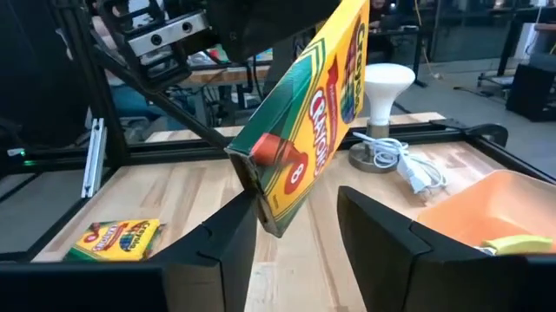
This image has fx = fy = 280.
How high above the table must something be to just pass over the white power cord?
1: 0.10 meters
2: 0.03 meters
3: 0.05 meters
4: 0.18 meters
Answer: 3
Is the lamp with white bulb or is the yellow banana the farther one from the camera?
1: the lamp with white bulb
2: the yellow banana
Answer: 1
